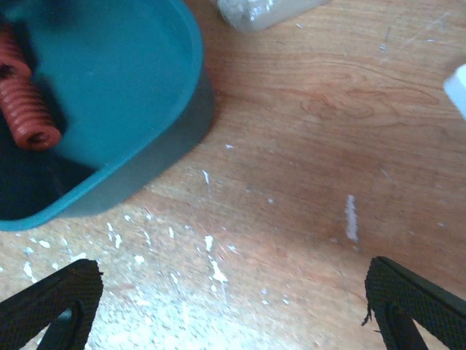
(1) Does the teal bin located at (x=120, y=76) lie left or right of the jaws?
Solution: left
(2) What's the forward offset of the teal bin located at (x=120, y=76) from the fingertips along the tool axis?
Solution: 16.2 centimeters
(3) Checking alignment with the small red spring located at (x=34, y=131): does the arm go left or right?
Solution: left
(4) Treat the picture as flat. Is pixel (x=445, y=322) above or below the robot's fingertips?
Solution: below
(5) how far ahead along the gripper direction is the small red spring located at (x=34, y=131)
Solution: 12.3 centimeters
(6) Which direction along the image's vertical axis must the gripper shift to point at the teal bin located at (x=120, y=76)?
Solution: up
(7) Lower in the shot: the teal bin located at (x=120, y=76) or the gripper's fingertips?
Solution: the gripper's fingertips
